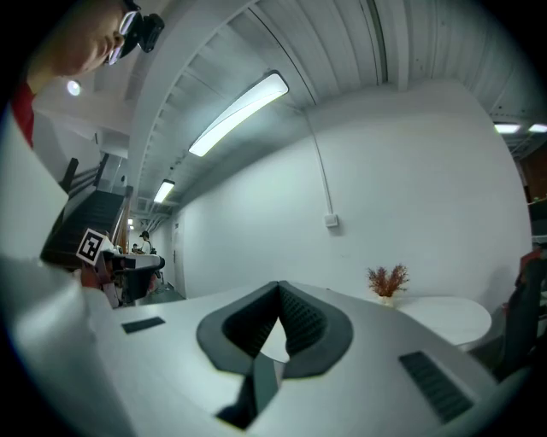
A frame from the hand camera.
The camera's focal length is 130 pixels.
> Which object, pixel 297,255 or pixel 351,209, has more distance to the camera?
pixel 297,255
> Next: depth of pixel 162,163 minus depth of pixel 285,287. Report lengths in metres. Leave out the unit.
1.77
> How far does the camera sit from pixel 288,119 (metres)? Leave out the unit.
1.39
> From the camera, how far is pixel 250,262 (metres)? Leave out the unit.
1.34
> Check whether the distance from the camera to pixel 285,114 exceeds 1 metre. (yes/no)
Yes
